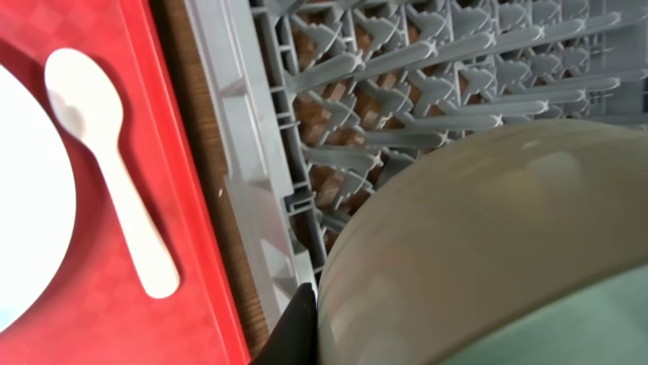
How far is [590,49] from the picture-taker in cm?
37.3

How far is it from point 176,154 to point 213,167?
0.026m

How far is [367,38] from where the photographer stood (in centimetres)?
26.2

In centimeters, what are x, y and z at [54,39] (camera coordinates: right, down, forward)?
(-15.4, -8.2, 18.5)

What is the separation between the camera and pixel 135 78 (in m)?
0.203

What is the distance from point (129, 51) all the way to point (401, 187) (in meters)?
0.205

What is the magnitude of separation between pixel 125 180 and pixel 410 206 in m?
0.195

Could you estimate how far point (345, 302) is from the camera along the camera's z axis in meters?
0.064

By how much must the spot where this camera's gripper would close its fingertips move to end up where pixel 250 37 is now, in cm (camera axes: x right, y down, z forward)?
(-3.0, -9.5, 4.2)

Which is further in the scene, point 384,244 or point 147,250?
point 147,250

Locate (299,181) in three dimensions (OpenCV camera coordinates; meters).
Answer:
(-0.019, -0.001, 0.253)

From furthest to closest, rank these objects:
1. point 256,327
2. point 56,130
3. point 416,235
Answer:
point 256,327 > point 56,130 > point 416,235

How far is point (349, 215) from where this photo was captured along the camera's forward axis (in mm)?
281

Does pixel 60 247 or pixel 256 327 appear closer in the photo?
pixel 60 247

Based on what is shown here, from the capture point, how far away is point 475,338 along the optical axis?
4.3 centimetres

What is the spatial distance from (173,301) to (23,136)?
0.438 feet

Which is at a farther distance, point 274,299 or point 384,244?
point 274,299

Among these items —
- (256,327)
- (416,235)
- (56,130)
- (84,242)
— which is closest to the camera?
(416,235)

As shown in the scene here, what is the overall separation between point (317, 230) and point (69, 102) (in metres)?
0.179

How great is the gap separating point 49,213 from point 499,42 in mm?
326

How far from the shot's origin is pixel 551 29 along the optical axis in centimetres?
27.0

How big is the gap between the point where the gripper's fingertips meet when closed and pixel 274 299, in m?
0.132

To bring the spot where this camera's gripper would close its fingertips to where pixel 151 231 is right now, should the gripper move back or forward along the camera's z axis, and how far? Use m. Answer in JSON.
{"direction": "forward", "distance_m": 0.116}

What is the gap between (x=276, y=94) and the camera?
237 millimetres

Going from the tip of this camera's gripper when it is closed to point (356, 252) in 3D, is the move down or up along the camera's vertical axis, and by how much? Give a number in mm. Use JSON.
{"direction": "up", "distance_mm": 19}

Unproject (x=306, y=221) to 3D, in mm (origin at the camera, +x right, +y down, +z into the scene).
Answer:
(-15, 30, 262)

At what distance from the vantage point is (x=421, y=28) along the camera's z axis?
0.926 feet
